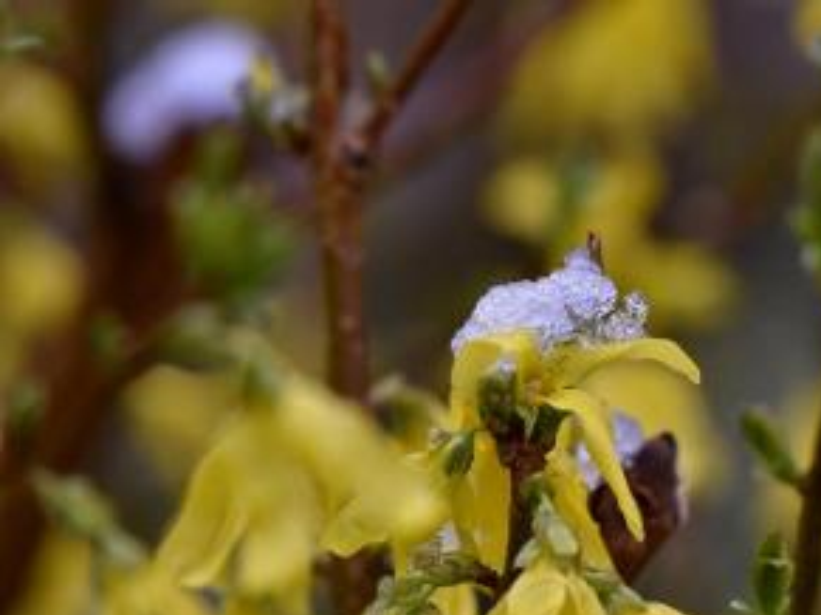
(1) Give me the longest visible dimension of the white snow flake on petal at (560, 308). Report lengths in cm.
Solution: 1.7 cm
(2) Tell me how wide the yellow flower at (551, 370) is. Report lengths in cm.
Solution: 2.4 cm
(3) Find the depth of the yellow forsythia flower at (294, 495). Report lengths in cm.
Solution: 33.2 cm
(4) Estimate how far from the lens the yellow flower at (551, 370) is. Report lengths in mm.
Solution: 341 mm
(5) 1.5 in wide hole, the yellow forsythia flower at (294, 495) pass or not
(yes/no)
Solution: Yes
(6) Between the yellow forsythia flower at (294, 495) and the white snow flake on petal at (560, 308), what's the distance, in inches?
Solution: 1.3 in
